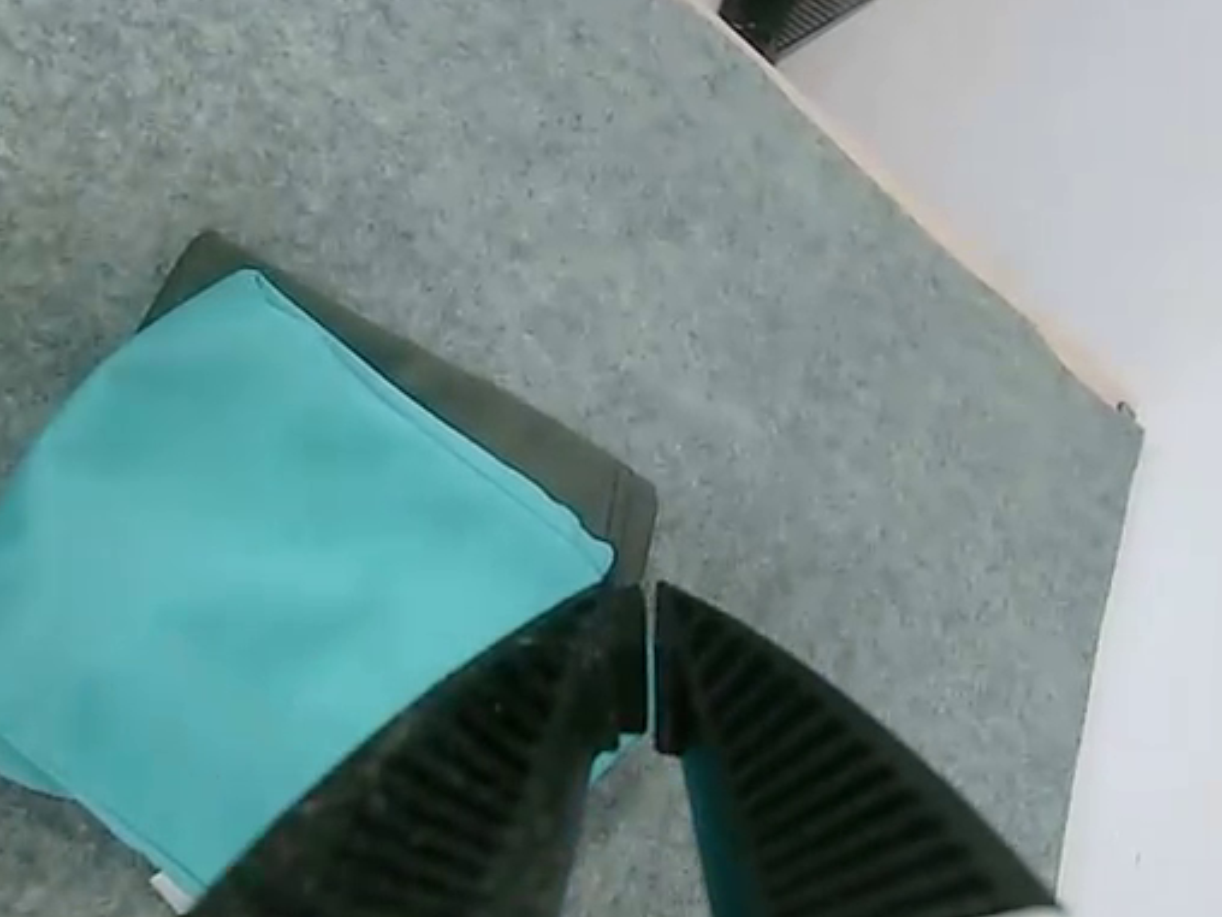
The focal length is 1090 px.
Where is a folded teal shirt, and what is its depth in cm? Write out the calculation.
Pixel: (246, 554)
Endpoints: (90, 812), (405, 396)
Apparent span = sqrt((405 - 90)^2 + (812 - 396)^2) = 522 px
True span: about 13.4 cm
Distance from the camera = focal length * true span / apparent span = 1090 * 13.4 / 522 = 28.0 cm
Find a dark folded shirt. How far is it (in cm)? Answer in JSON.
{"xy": [523, 432], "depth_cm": 36.2}
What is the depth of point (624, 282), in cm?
41.3
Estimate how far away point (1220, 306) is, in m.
0.585
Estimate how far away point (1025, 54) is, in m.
0.797
